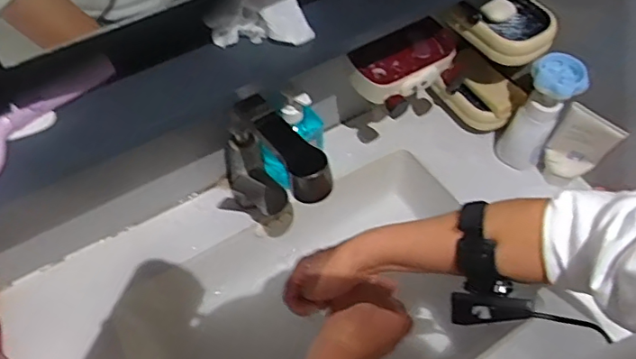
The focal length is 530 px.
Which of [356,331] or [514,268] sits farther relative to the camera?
[356,331]

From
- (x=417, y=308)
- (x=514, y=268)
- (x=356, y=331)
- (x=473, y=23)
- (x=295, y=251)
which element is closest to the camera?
(x=514, y=268)

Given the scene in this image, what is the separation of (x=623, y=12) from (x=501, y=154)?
26.1 centimetres

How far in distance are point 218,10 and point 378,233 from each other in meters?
0.273

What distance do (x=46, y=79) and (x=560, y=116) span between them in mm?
662

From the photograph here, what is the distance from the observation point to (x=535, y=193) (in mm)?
849

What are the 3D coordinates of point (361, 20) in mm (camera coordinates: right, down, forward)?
(48, -174, 585)

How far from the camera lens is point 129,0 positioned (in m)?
0.821

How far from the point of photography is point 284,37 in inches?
21.35

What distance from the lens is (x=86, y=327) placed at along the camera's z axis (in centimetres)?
71.7

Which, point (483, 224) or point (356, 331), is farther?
point (356, 331)

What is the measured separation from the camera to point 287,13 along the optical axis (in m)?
0.540

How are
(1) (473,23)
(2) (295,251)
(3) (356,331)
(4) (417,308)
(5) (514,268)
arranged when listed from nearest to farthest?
(5) (514,268) → (3) (356,331) → (1) (473,23) → (4) (417,308) → (2) (295,251)

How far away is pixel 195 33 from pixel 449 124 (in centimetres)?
51.7

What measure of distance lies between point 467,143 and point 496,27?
0.695 feet

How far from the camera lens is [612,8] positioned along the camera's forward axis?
0.754 m

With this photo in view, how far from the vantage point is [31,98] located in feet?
1.579

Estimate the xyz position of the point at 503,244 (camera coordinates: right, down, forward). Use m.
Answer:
(0.163, 0.057, 0.470)

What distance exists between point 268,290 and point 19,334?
36.2cm

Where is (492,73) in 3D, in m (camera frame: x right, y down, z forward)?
(0.284, -0.172, 0.871)

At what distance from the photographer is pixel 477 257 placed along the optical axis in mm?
482

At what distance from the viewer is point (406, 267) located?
544 mm

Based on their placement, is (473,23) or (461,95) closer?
(473,23)
